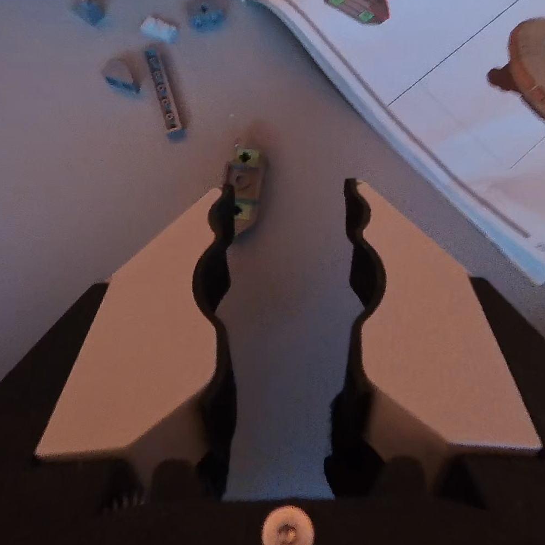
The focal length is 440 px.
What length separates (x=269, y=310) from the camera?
179mm

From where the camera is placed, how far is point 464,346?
7.8 cm

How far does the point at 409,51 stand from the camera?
19.2 cm

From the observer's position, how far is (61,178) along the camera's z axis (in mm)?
196

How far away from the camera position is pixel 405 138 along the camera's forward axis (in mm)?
187

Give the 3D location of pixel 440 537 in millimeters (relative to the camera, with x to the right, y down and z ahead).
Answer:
(19, 30, 52)

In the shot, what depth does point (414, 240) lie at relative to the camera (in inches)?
4.11

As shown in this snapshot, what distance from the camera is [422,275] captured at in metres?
0.10

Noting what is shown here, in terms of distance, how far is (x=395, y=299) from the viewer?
3.50 inches

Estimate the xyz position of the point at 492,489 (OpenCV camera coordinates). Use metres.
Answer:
(0.029, 0.028, 0.060)

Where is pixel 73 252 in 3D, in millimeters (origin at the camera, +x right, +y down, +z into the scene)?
(-82, -10, 189)

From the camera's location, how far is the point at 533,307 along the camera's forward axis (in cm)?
17.2
